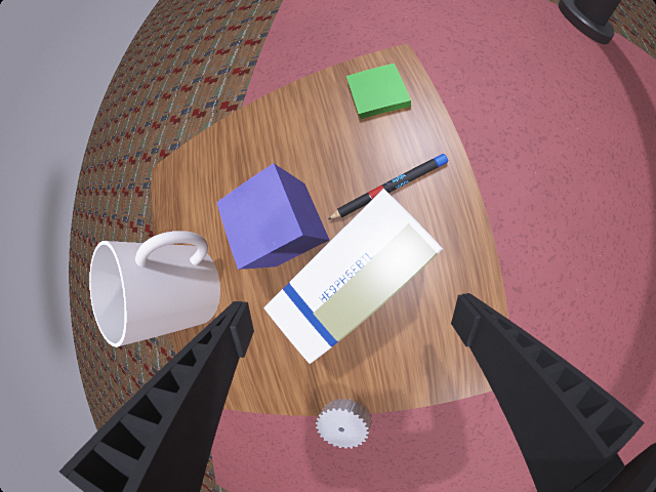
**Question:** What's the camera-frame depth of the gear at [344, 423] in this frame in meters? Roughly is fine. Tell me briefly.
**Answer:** About 0.18 m.

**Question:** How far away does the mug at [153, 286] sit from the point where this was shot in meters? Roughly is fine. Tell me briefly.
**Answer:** 0.17 m or so.

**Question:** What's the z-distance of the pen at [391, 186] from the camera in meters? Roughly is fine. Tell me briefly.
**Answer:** About 0.19 m from the camera.

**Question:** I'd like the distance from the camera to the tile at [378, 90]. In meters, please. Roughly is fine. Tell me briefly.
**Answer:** Depth: 0.19 m.

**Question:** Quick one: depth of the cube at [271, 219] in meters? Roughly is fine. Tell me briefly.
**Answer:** 0.16 m.

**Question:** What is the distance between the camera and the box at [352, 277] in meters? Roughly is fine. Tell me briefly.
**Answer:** 0.11 m from the camera.

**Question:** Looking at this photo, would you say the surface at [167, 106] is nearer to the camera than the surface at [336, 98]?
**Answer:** nope

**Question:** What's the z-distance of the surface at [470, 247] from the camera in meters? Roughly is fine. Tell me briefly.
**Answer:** Depth: 0.17 m.

